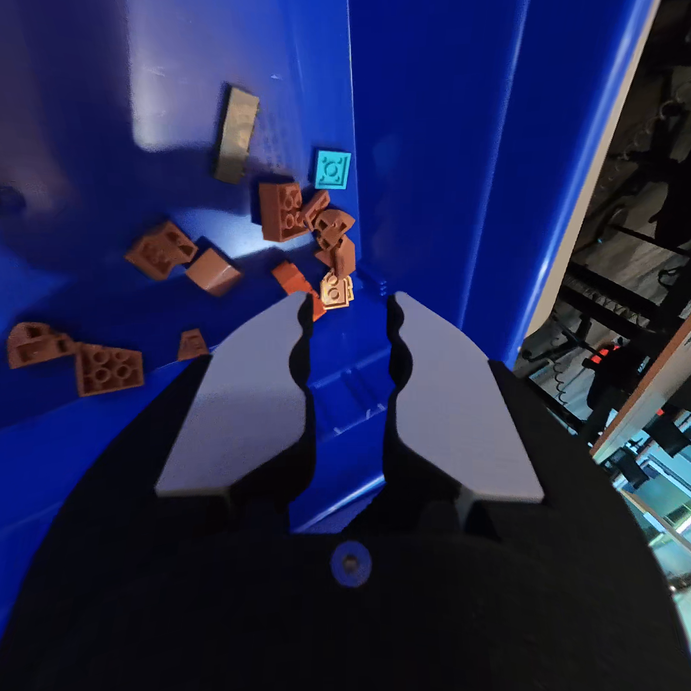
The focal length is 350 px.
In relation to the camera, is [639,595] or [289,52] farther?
[289,52]

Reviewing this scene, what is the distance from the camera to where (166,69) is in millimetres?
110

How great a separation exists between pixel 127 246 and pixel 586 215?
86.16 inches

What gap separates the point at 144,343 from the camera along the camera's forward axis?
170 mm

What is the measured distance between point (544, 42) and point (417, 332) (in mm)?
78

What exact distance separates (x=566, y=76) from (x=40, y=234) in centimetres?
16.9

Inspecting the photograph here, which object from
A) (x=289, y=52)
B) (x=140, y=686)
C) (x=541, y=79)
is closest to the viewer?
(x=140, y=686)

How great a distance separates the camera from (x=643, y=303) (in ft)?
5.454

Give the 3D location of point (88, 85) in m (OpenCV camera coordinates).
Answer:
(-0.080, -0.081, 0.104)

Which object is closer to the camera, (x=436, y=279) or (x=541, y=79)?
(x=541, y=79)

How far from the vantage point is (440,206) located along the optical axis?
130mm

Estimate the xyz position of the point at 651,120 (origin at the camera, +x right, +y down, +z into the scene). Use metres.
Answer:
(1.384, -1.024, 1.487)

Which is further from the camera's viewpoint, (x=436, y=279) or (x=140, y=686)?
(x=436, y=279)

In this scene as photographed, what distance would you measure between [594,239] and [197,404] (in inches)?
98.87

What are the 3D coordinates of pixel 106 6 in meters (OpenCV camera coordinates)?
(-0.069, -0.099, 0.095)

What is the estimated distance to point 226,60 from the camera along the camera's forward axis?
116 millimetres

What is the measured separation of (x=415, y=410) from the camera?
8.1cm

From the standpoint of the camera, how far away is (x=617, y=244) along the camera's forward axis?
2.197 meters

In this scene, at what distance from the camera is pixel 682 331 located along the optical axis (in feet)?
4.202

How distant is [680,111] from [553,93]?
6.951ft

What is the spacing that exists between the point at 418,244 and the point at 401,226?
0.012 m

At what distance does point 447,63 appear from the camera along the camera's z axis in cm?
10.0

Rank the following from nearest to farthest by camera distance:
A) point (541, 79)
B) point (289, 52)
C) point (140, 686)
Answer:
1. point (140, 686)
2. point (541, 79)
3. point (289, 52)
